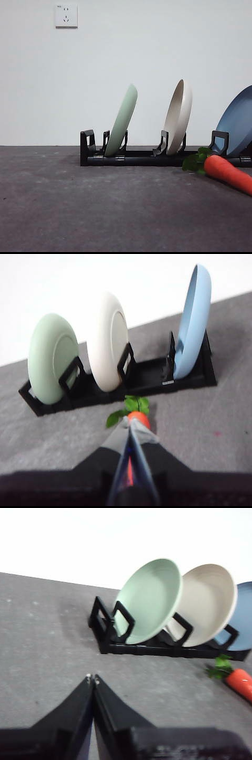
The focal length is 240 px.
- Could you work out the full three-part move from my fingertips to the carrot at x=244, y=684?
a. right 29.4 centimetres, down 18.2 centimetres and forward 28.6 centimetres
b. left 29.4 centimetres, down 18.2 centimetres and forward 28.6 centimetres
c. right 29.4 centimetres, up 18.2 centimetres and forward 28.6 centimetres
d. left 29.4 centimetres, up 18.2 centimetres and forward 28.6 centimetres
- a. right 29.4 centimetres, down 18.2 centimetres and forward 28.6 centimetres
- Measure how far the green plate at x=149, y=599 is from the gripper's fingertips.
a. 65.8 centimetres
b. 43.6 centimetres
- b. 43.6 centimetres
